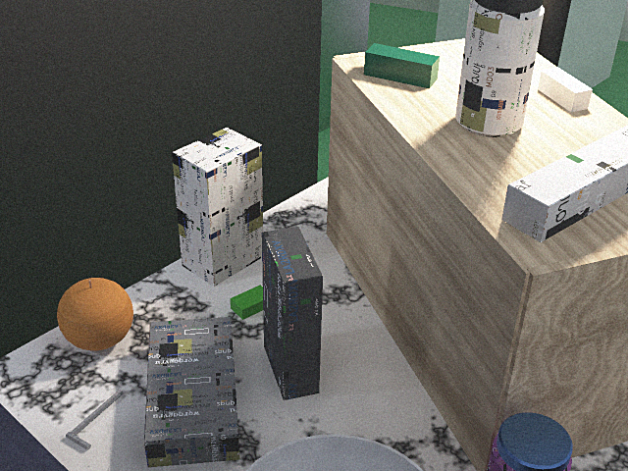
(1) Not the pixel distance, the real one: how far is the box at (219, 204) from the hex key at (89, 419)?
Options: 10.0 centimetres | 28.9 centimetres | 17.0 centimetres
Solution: 28.9 centimetres
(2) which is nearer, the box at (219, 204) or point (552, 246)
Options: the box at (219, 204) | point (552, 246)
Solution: point (552, 246)
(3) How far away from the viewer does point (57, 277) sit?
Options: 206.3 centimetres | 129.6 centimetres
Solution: 129.6 centimetres
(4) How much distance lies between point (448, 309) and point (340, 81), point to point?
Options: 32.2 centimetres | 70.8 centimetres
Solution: 32.2 centimetres
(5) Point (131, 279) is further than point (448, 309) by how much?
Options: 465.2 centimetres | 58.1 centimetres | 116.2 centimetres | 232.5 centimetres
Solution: 58.1 centimetres
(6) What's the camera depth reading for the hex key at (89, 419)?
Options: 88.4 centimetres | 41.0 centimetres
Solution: 88.4 centimetres
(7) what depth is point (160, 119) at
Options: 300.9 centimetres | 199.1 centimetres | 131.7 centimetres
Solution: 131.7 centimetres
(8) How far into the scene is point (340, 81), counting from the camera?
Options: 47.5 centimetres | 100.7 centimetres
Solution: 100.7 centimetres
